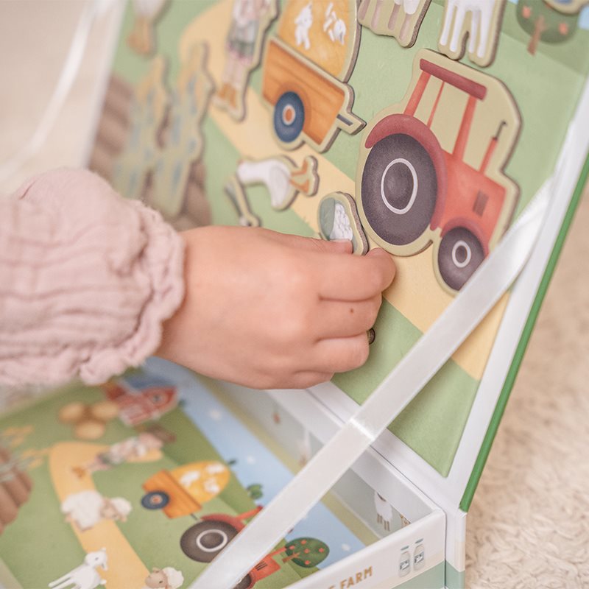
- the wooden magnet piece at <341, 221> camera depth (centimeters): 38.2
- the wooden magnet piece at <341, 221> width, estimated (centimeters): 1.5
